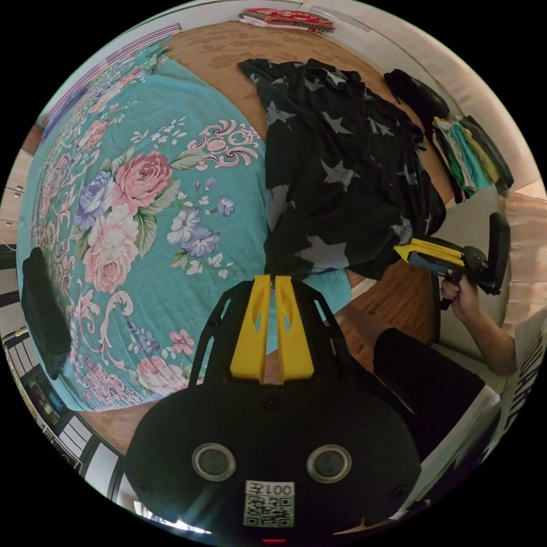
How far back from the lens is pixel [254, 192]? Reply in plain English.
Around 8 inches.
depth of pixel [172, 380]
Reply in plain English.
That's 8 inches.
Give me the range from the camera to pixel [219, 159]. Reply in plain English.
Approximately 8 inches.
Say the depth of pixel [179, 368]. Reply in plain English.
The depth is 8 inches.
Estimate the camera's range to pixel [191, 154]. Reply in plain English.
It's roughly 7 inches from the lens.
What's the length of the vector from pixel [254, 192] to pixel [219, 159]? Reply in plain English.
Around 3 inches.
